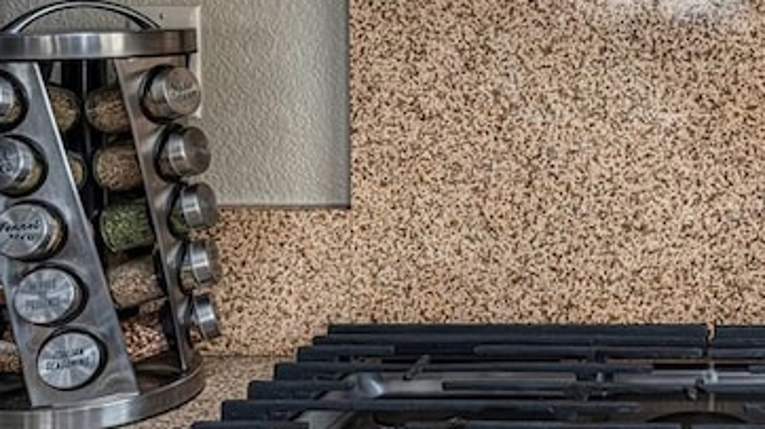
How much distance separates the camera from the spice jar seen at x=153, y=100?
A: 1.65 meters
B: 1.13 meters
Answer:
A
What depth does the camera see the surface at x=106, y=244 at?
A: 1.64 meters
B: 0.97 meters
Answer:
A
camera to the surface at x=134, y=51 distance pls
A: 0.76 meters
B: 1.63 meters
C: 3.52 meters
Answer:
B
Give me the range from the camera to the surface at x=757, y=318.
A: 1.23 meters
B: 1.83 meters
Answer:
B
what depth is the surface at x=763, y=134 at
A: 5.47 meters
B: 1.82 meters
C: 3.15 meters
Answer:
B
